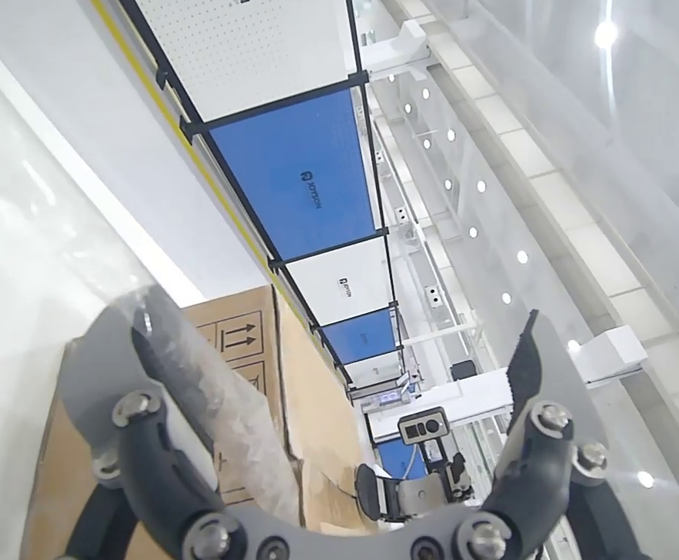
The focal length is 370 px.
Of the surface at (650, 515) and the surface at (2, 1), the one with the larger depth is the surface at (650, 515).
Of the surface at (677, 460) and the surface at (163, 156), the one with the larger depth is the surface at (677, 460).
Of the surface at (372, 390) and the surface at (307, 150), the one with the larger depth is the surface at (372, 390).
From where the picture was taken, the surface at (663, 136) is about 4.3 m away.
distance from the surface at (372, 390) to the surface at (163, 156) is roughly 4.9 m
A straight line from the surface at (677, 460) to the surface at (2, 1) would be 6.9 m long.
